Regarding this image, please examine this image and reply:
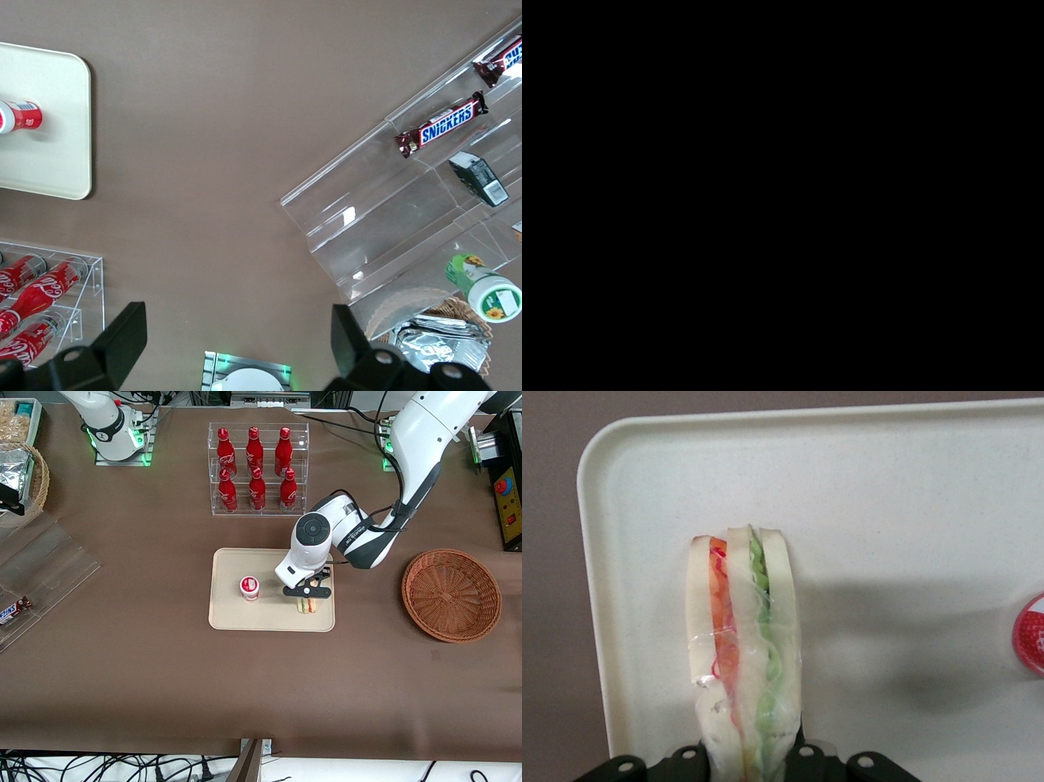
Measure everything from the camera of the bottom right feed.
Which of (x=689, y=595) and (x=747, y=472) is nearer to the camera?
(x=689, y=595)

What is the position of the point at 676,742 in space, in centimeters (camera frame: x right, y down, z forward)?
(-6.5, 9.6, 20.8)

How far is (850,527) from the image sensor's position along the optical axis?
18.7 cm

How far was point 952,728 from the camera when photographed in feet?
0.656

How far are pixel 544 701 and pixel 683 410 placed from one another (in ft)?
0.632

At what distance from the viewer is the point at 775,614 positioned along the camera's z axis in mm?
137

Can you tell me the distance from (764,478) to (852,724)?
0.486 ft

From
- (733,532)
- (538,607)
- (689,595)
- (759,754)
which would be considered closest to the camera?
(759,754)

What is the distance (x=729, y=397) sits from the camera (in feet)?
0.600

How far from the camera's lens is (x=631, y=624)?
0.199 metres

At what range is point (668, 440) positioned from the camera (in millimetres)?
184

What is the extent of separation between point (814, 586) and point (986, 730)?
132mm

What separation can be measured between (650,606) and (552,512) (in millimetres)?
76

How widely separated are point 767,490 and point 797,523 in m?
0.023

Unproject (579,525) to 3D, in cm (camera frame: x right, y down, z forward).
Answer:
(-11.5, -3.5, 19.5)

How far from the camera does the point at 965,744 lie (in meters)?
0.201

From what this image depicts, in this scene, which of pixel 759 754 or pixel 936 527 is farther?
pixel 936 527

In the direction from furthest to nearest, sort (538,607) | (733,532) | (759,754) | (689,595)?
(538,607), (733,532), (689,595), (759,754)

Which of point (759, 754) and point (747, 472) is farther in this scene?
point (747, 472)

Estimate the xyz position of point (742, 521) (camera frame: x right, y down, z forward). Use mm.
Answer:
(-22, -35, 188)

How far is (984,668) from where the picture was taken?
0.195 metres

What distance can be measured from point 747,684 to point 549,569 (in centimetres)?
15.4

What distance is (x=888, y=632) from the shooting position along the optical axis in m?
0.194
